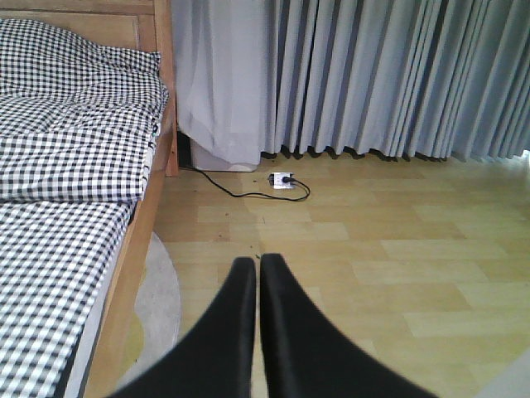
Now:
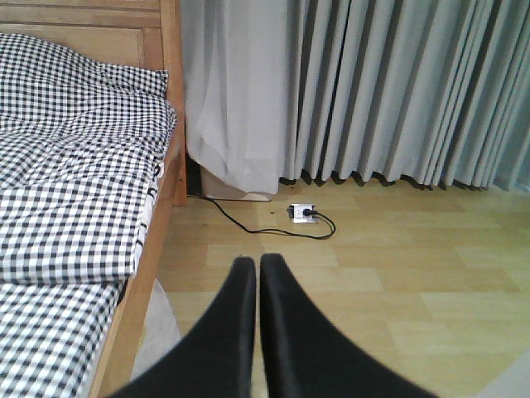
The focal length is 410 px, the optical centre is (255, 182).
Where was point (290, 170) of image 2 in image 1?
[270, 145]
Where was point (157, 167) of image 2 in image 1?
[155, 125]
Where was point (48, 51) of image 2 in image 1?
[56, 34]
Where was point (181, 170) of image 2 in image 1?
[173, 143]
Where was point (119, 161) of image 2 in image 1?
[125, 118]
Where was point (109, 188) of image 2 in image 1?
[119, 135]
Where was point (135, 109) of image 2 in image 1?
[133, 84]
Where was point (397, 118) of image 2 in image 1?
[365, 97]
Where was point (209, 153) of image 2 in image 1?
[197, 127]
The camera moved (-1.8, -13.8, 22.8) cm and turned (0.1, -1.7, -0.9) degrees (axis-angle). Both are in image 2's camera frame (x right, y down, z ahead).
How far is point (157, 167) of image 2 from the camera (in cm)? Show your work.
In image 1: (155, 125)
Lens distortion: small
Without the rotation = (155, 125) rotated by (-0.1, 1.7, 0.9) degrees = (169, 125)
Shift in y = 125 - 167 = -42 px
Pixels from centre = 125 - 182 = -57 px
Depth = (focal length * move down - pixels from centre * move ahead) / shift = (410 * (-13.8) - (-57) * 22.8) / (-42) = (-5658 - (-1299.6)) / (-42) = -4358.4 / (-42) = 103.8 cm
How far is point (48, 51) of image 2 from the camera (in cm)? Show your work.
In image 1: (56, 34)
Lens distortion: small
Without the rotation = (56, 34) rotated by (-0.1, 1.7, 0.9) degrees = (73, 34)
Shift in x = 73 - 48 = 25 px
Pixels from centre = 73 - 255 = -182 px
Depth = (focal length * move right - pixels from centre * move ahead) / shift = (410 * (-1.8) - (-182) * 22.8) / 25 = (-738 - (-4149.6)) / 25 = 3411.6 / 25 = 136.5 cm
